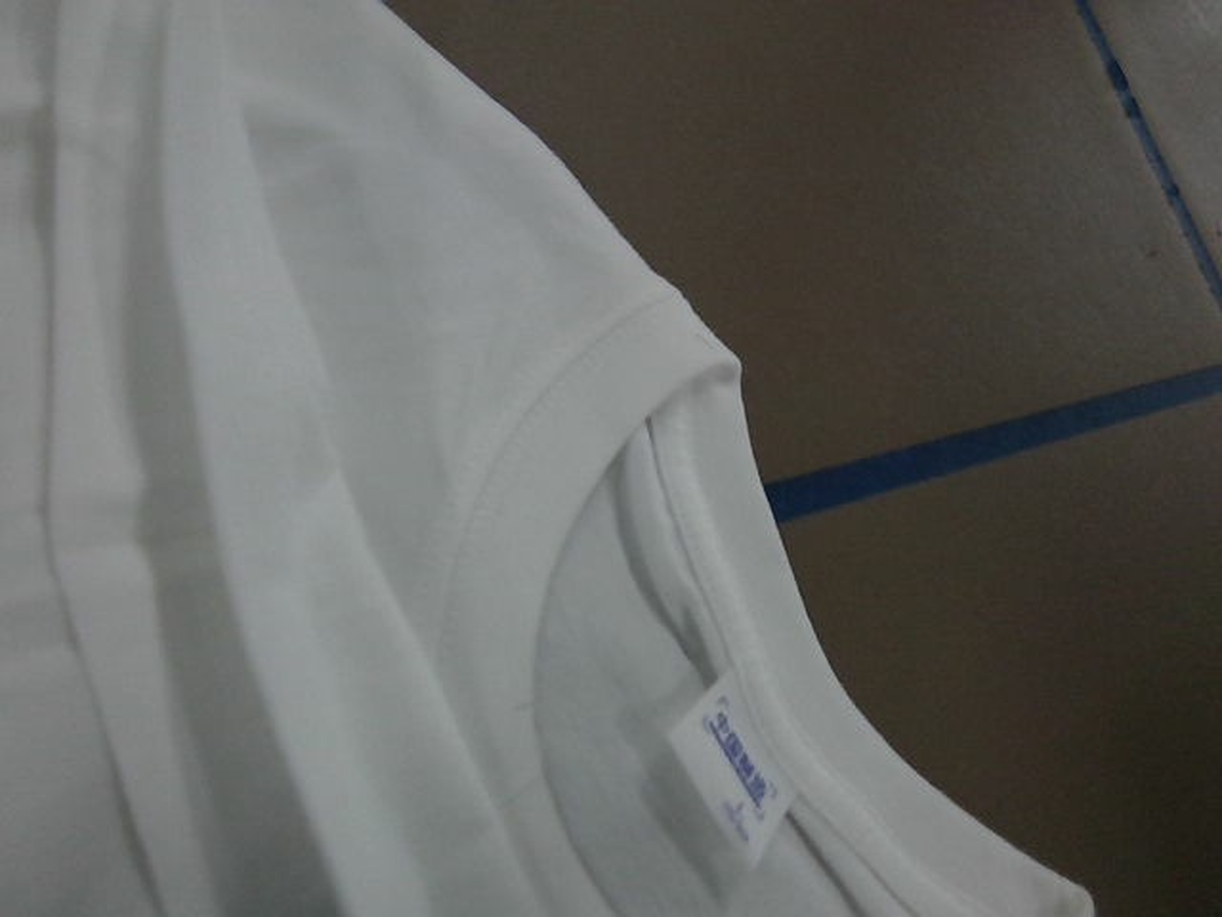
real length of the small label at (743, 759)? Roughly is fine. Approx. 3 centimeters
